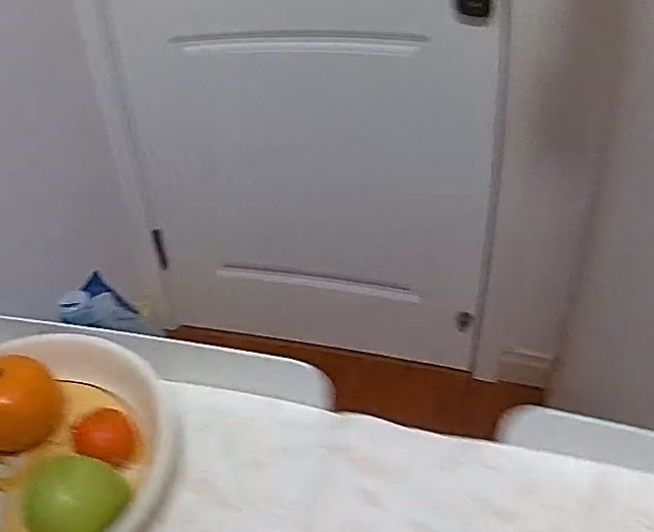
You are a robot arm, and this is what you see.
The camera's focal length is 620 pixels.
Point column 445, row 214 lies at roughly 122.9cm from the camera.
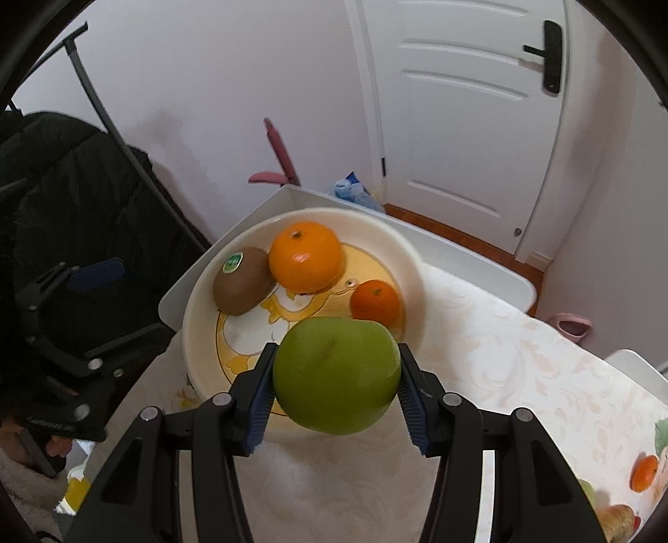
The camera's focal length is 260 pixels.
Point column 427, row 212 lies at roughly 126.3cm from the camera.
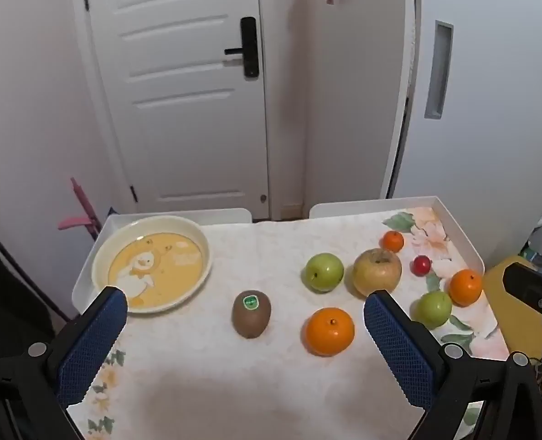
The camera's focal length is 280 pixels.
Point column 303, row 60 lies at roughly 106.7cm from the camera.
